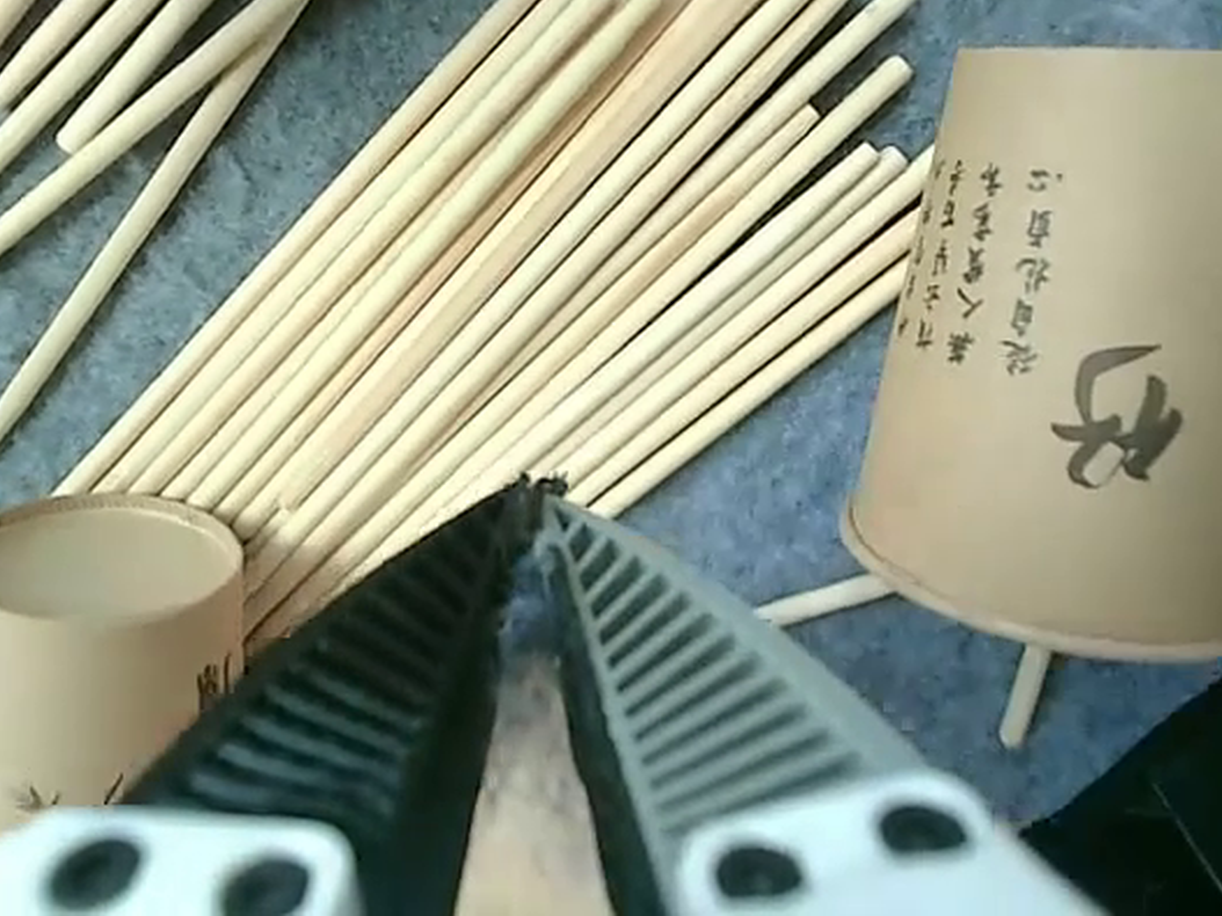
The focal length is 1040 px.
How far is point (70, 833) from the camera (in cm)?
7.6
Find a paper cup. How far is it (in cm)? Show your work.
Location: (1074, 488)
Opposite edges: (1061, 649), (1105, 50)
Size in the image = √((1105 − 1061)² + (649 − 50)²) = 601 px
Physical size ≈ 8.7 cm
Depth = focal length × physical size / size in the image = 1040 × 8.7 / 601 = 15.1 cm
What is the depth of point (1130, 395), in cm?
14.9
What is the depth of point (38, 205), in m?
0.217
